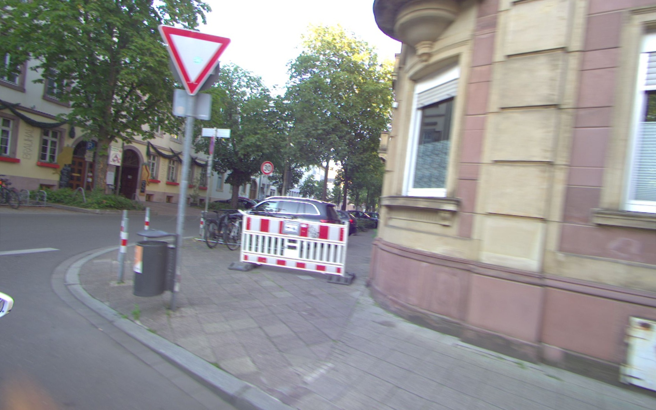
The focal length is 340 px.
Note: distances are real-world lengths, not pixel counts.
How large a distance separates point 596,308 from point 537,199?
3.92ft

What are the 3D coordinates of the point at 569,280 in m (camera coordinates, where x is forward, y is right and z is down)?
(3.60, 2.56, 0.68)

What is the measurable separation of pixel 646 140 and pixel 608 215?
2.96 feet

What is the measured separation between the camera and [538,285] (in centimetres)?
365

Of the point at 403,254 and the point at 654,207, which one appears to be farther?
the point at 403,254

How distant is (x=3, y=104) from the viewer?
16.7 metres

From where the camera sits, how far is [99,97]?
15.5m

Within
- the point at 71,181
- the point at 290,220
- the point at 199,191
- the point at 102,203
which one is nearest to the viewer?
the point at 290,220

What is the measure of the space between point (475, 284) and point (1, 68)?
61.2 feet

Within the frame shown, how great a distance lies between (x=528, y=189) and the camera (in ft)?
12.5

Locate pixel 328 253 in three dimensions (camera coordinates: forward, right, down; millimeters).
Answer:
(9945, -41, 1123)

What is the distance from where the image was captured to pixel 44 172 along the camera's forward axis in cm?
1913

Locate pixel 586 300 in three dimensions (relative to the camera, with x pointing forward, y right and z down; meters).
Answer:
(3.49, 2.66, 0.85)

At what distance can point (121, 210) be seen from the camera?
16.6 m

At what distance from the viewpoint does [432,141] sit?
19.0ft

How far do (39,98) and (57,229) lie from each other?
13894 millimetres

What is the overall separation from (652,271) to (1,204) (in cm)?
1855

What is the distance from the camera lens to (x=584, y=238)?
3.62 meters

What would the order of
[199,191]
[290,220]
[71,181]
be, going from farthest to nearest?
[199,191] → [71,181] → [290,220]

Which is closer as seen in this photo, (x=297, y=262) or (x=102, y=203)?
(x=297, y=262)

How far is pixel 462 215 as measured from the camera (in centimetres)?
433

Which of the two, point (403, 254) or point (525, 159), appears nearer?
point (525, 159)

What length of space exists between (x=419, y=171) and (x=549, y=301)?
268 centimetres
